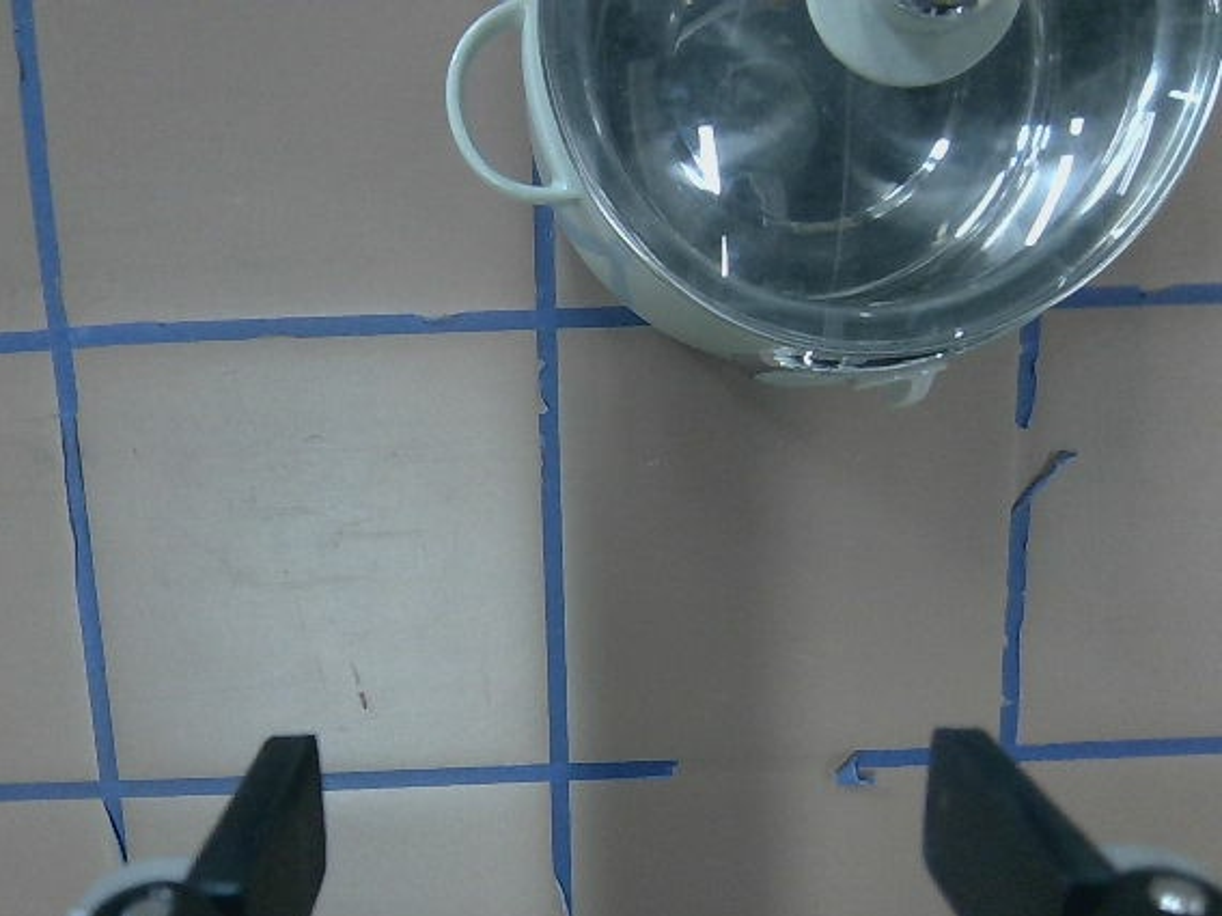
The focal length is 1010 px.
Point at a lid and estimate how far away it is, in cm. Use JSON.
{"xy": [850, 216], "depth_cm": 43.7}
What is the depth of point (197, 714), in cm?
52.7
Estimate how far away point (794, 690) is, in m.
0.529
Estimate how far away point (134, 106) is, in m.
0.475
